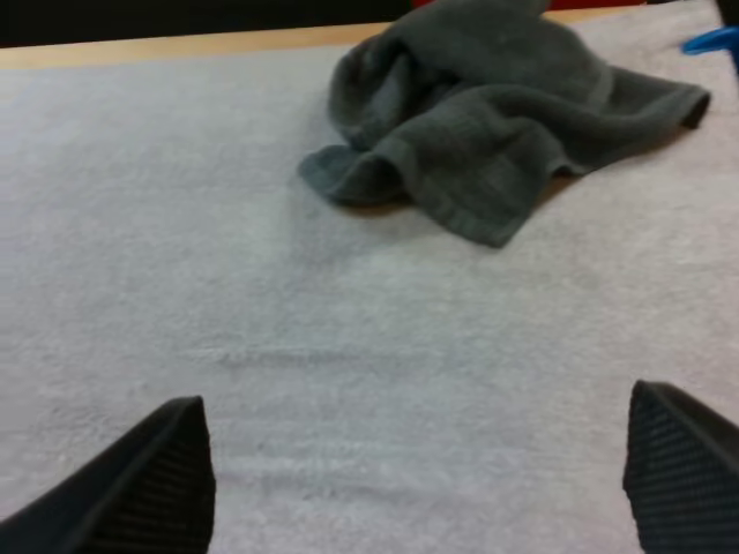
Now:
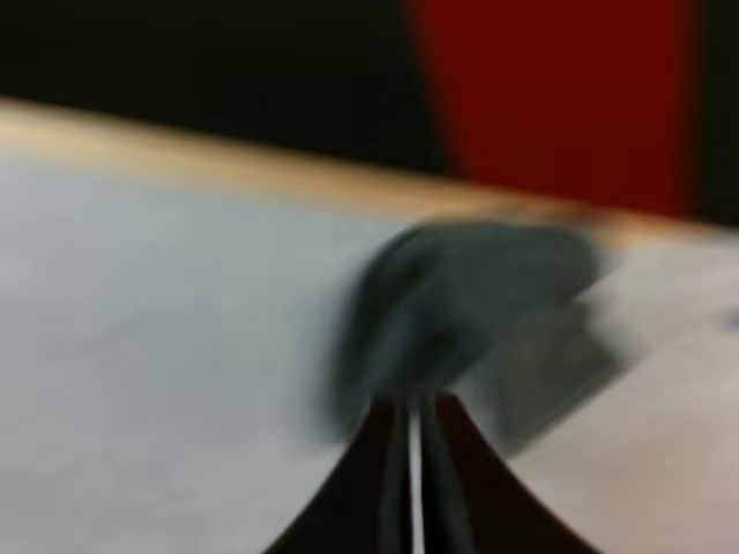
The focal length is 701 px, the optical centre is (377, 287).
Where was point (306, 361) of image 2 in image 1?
[322, 142]
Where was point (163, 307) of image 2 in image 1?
[205, 129]
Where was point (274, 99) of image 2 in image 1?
out of view
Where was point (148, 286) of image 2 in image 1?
[192, 119]
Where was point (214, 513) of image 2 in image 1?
[257, 244]
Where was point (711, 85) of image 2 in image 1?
out of view
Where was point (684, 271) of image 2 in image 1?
[647, 21]
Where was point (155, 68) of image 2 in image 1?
out of view
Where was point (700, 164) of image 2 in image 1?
out of view
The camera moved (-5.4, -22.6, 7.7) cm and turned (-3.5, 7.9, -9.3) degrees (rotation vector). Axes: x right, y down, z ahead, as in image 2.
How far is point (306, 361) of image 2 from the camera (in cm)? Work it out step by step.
In image 1: (322, 142)
Lens distortion: small
With the camera's turn undone = (322, 142) rotated by (3.5, -7.9, 9.3) degrees = (251, 78)
Disparity in y = 78 − 361 = -283 px
Pixels from centre = 78 − 287 = -209 px
Depth = (focal length × move down − pixels from centre × move ahead) / disparity = (701 × (-22.6) − (-209) × 7.7) / (-283) = (-15842.6 − (-1609.3)) / (-283) = -14233.3 / (-283) = 50.3 cm
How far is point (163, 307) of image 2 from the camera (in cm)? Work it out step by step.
In image 1: (205, 129)
Lens distortion: small
With the camera's turn undone = (205, 129) rotated by (3.5, -7.9, 9.3) degrees = (128, 40)
Disparity in y = 40 − 307 = -267 px
Pixels from centre = 40 − 287 = -247 px
Depth = (focal length × move down − pixels from centre × move ahead) / disparity = (701 × (-22.6) − (-247) × 7.7) / (-267) = (-15842.6 − (-1901.9)) / (-267) = -13940.7 / (-267) = 52.2 cm
